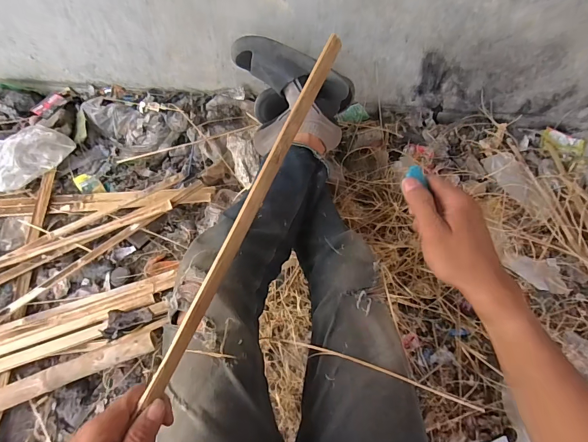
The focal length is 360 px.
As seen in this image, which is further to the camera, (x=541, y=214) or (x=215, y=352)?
(x=541, y=214)

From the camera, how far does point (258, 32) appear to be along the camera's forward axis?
895mm

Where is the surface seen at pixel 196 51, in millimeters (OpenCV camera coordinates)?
(-263, -457, 960)

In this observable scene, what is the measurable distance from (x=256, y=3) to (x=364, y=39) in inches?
11.15

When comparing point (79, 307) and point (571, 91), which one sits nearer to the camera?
point (79, 307)

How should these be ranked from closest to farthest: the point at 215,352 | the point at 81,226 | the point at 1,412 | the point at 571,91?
the point at 215,352
the point at 1,412
the point at 81,226
the point at 571,91

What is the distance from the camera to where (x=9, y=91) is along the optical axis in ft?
3.359

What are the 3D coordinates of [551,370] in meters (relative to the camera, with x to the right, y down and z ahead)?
(0.218, 0.127, 0.302)

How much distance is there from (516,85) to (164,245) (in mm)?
1039

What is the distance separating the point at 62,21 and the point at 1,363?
81.6 centimetres

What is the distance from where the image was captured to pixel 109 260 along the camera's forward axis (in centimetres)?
85.3

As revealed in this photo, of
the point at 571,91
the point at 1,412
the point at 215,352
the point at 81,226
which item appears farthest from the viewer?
the point at 571,91

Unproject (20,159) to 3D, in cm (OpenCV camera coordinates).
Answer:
(-71.8, -16.1, 93.3)

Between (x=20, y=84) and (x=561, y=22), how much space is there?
1.470 metres

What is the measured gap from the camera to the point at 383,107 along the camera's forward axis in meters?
1.069

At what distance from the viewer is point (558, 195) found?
954 millimetres

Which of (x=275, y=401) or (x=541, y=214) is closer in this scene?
(x=275, y=401)

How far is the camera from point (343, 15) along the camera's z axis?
0.853m

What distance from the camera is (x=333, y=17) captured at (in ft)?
2.810

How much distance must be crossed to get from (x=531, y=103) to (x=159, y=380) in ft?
3.860

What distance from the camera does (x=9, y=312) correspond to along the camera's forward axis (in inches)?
30.17

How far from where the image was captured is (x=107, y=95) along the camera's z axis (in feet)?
3.515

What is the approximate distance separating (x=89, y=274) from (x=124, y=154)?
37.3cm
